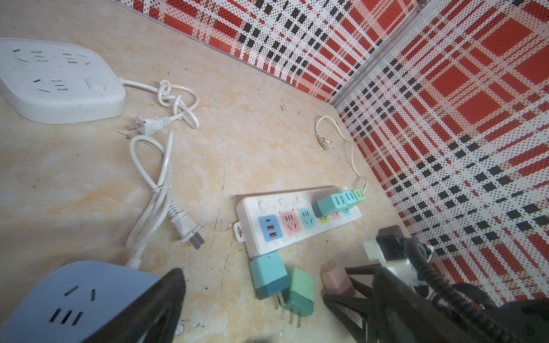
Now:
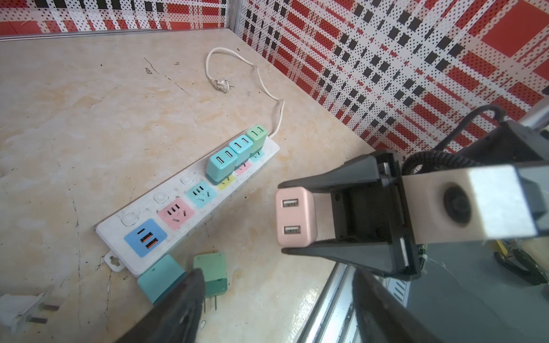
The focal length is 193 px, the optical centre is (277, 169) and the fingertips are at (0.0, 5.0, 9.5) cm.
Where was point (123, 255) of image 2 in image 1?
[256, 232]
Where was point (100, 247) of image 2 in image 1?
[231, 214]
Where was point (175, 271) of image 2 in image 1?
[282, 269]
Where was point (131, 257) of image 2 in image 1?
[259, 237]
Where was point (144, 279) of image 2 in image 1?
[262, 260]
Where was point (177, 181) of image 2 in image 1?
[294, 197]
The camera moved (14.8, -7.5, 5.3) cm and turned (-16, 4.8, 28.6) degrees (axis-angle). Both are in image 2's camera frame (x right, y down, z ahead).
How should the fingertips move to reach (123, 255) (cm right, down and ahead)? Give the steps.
Match in image 1: (256, 232)
Lens distortion: small
Corrected for the turn = (256, 232) rotated by (16, -4.8, -28.6) degrees = (260, 184)
Parallax in x = 260 − 123 = 137 px
Pixels from centre = 260 − 277 = -17 px
Depth = (focal length × move right − pixels from centre × move ahead) ÷ parallax = (193 × 14.8 − (-17) × 5.3) ÷ 137 = (2856.4 − (-90.1)) ÷ 137 = 2946.5 ÷ 137 = 21.5 cm
Right of the camera ≈ -17.1 cm
Down from the camera ≈ 9.0 cm
Offset = (right, down, depth) − fingertips = (-17.1, 9.0, 21.5) − (0.0, 5.0, 9.5) = (-17.1, 4.0, 12.0) cm
Between the fingers? no
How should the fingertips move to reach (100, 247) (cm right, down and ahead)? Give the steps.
Match in image 1: (231, 214)
Lens distortion: small
Corrected for the turn = (231, 214) rotated by (16, -4.8, -28.6) degrees = (230, 182)
Parallax in x = 230 − 100 = 130 px
Pixels from centre = 230 − 277 = -47 px
Depth = (focal length × move right − pixels from centre × move ahead) ÷ parallax = (193 × 14.8 − (-47) × 5.3) ÷ 130 = (2856.4 − (-249.1)) ÷ 130 = 3105.5 ÷ 130 = 23.9 cm
Right of the camera ≈ -22.0 cm
Down from the camera ≈ 9.1 cm
Offset = (right, down, depth) − fingertips = (-22.0, 9.1, 23.9) − (0.0, 5.0, 9.5) = (-22.0, 4.1, 14.4) cm
Between the fingers? no
